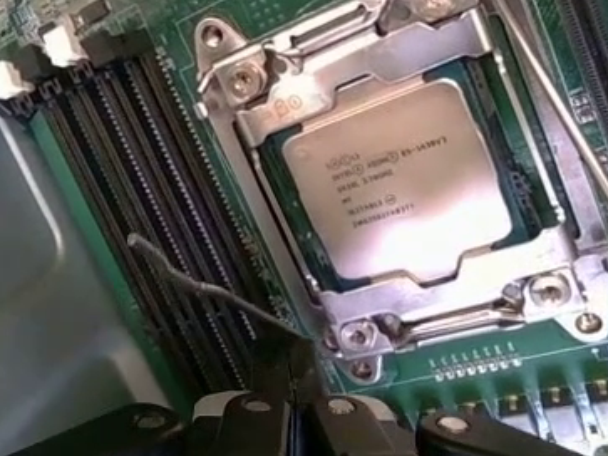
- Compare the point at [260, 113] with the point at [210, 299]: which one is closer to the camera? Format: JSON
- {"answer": "point at [260, 113]"}
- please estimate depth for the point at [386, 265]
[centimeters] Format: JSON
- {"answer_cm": 16.1}
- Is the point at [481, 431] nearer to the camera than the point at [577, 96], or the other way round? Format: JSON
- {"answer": "point at [481, 431]"}
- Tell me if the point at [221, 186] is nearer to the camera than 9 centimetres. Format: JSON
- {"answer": false}
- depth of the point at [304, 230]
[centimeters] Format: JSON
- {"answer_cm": 16.6}
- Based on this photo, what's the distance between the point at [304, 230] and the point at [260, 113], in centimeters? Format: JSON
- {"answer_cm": 3.2}
